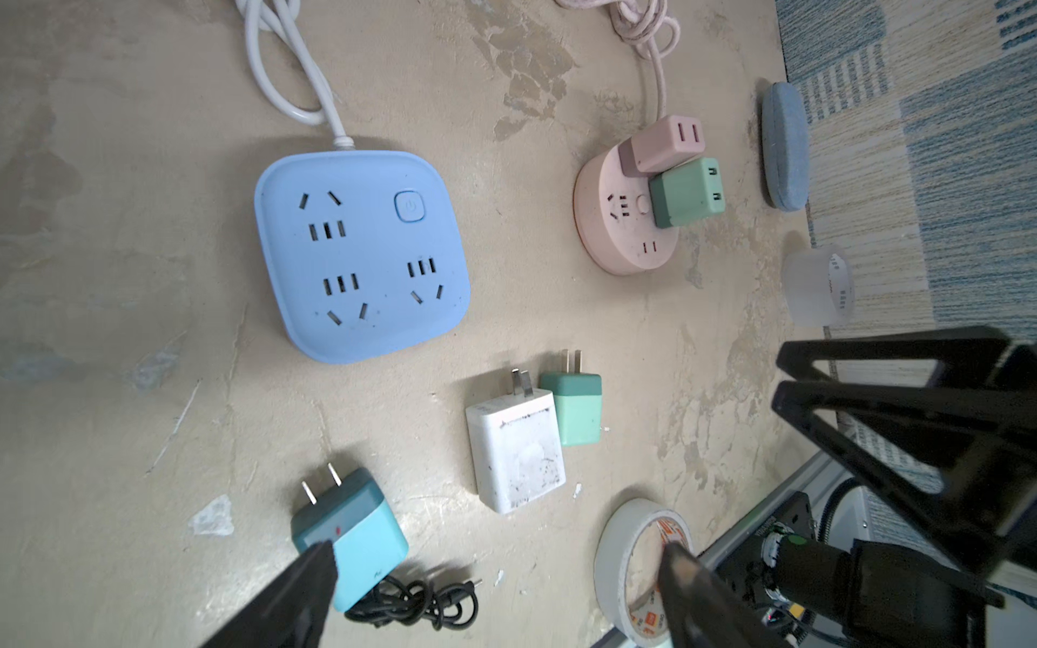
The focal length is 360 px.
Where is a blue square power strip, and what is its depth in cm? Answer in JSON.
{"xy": [359, 253], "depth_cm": 18.1}
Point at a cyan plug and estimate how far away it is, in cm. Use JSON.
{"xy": [353, 533], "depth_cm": 17.3}
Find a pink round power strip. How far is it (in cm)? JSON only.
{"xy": [617, 224], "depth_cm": 28.1}
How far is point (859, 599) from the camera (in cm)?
29.9
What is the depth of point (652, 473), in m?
0.32
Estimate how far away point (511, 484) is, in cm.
21.4
